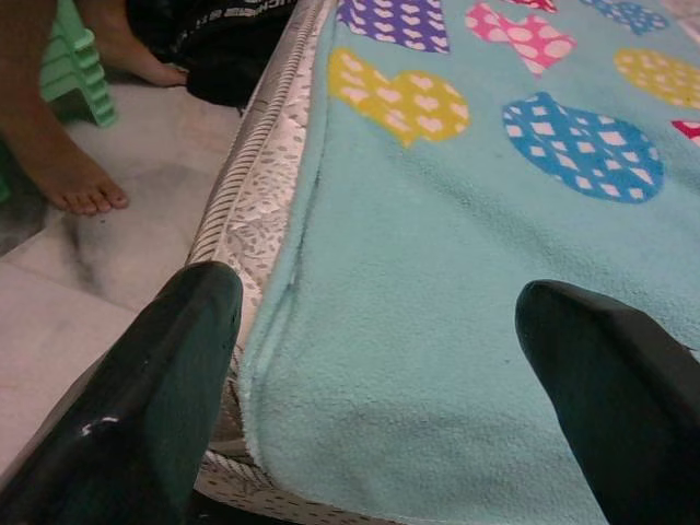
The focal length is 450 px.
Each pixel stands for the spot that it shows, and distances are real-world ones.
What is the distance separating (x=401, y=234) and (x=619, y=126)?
24.0cm

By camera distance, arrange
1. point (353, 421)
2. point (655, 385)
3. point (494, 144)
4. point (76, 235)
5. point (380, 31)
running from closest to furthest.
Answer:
point (655, 385) → point (353, 421) → point (494, 144) → point (380, 31) → point (76, 235)

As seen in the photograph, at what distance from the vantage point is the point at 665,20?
553 mm

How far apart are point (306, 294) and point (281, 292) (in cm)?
1.0

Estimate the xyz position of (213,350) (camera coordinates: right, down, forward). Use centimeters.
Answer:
(-2.6, 1.6, 8.2)

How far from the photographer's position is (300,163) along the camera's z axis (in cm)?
23.5

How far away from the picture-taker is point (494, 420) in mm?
169

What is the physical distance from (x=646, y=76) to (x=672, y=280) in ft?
0.933

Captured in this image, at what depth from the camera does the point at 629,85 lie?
399 millimetres

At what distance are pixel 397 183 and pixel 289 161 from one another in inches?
2.35

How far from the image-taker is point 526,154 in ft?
0.956

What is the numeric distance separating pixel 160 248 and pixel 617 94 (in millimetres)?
660

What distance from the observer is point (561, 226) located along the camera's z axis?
0.819ft

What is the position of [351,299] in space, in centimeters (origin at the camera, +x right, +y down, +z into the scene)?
(-0.1, 1.6, 18.8)

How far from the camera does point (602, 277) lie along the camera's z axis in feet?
0.752

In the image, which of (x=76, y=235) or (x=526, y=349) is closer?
(x=526, y=349)

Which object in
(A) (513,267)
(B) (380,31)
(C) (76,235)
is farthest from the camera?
(C) (76,235)

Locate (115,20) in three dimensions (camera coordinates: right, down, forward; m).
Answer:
(-0.437, -0.441, 0.809)

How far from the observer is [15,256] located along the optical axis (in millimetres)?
664

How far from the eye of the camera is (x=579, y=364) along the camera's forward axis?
0.080 meters

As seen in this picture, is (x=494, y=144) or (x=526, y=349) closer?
(x=526, y=349)

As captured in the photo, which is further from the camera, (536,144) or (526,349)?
(536,144)

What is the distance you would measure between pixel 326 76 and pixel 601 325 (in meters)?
0.270
